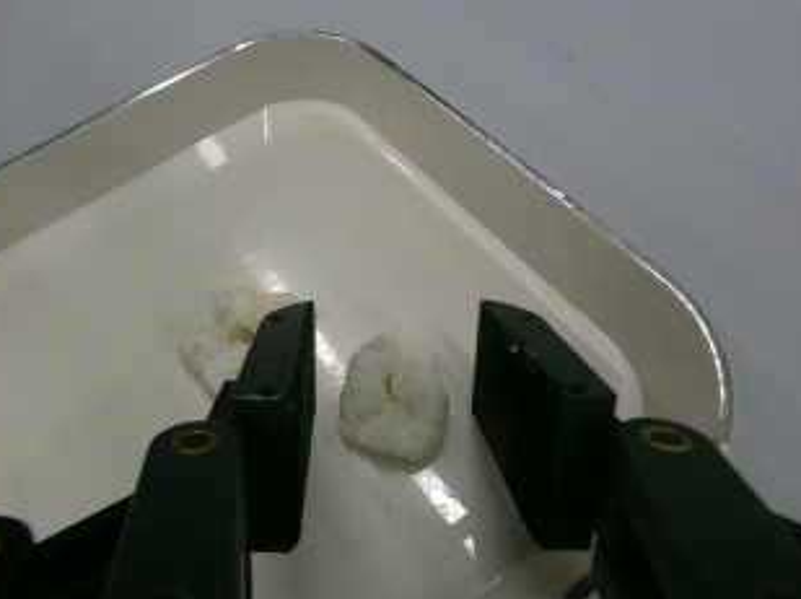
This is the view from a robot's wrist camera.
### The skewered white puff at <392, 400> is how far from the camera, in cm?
10.8 cm

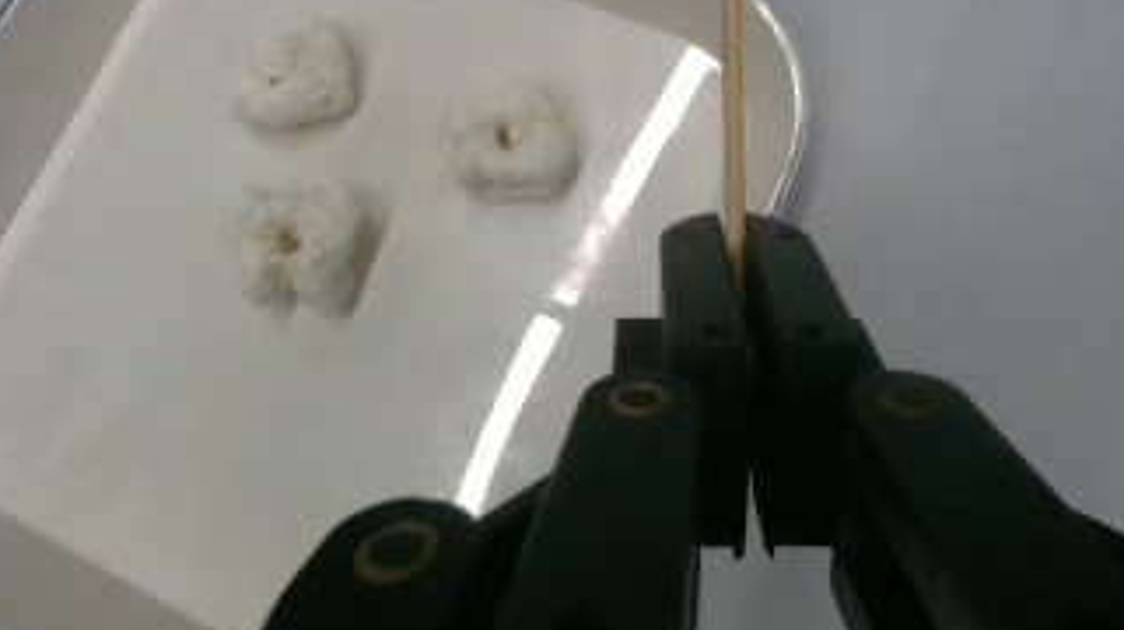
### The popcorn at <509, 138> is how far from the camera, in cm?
14.1 cm

